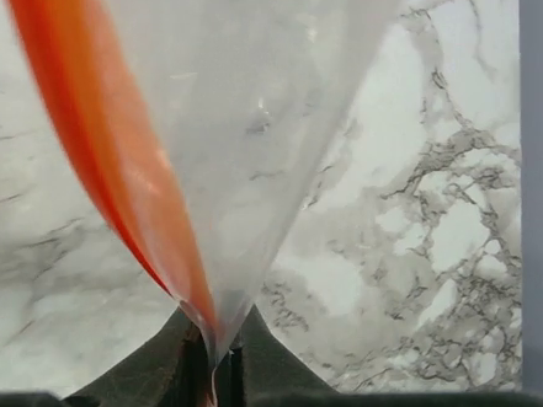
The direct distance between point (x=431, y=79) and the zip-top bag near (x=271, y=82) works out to 11.3 centimeters.
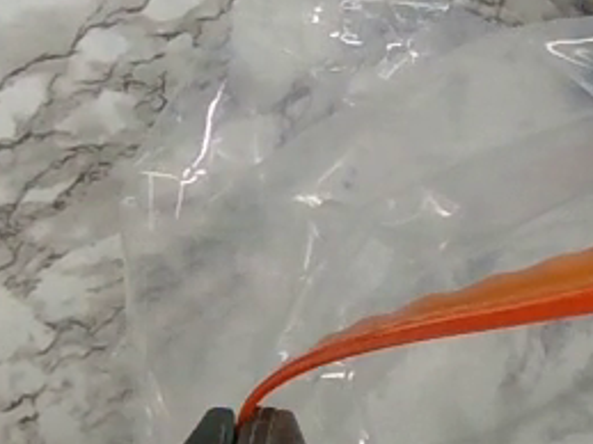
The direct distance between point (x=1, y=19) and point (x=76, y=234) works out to 8.2 centimeters.
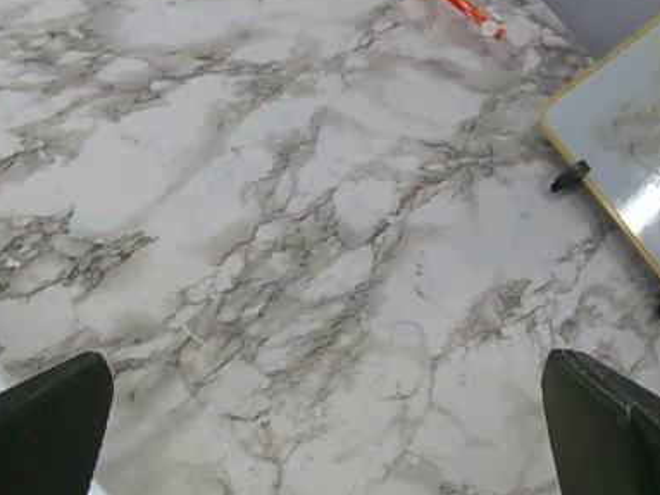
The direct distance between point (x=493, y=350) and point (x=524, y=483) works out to 10.2 centimeters.
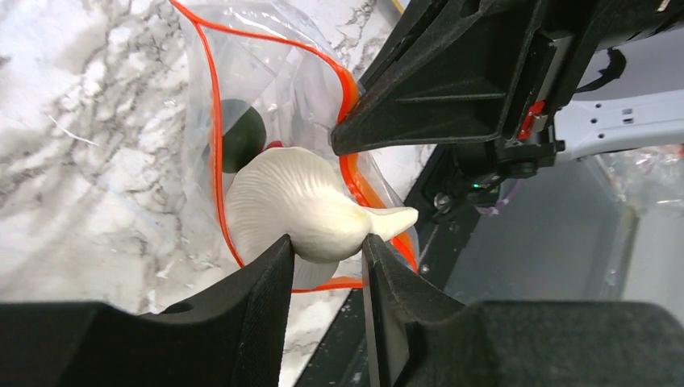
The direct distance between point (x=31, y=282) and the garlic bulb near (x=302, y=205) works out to 26.9 centimeters.
